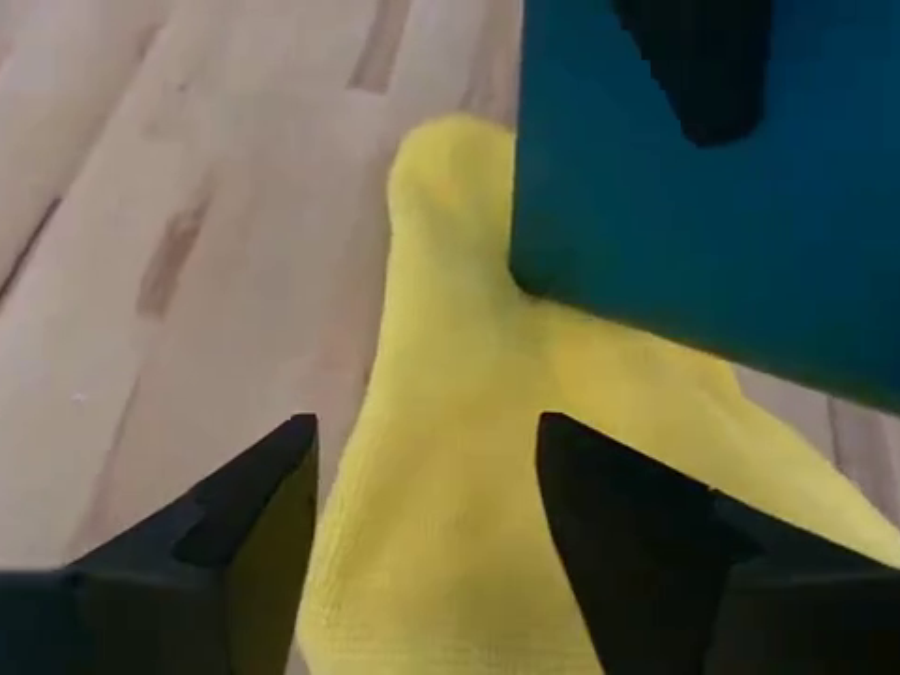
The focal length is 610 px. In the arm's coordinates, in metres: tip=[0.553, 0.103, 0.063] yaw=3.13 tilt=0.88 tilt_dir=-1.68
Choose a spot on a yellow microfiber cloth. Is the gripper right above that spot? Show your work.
Yellow microfiber cloth: at (437, 584)
Going straight down, the gripper lands at: (405, 504)
Offset right in the image ≈ 0.007 m
Offset up in the image ≈ -0.018 m
Image right, in the arm's axes = (cos(yaw), sin(yaw)) = (cos(3.13), sin(3.13)) = (-1.000, 0.012)
Image up, in the arm's axes = (-sin(yaw), cos(yaw)) = (-0.012, -1.000)
Move = offset right * image right + offset up * image up = 0.007 * (-1.000, 0.012) + (-0.018) * (-0.012, -1.000) = (-0.007, 0.018) m
Target = tip + move = (0.553, 0.103) + (-0.007, 0.018) = (0.546, 0.121) m
Length of the move = sqrt((-0.007)^2 + 0.018^2) = 0.019 m
Lined up (within 0.02 m)? 0.019 < 0.02, so yes
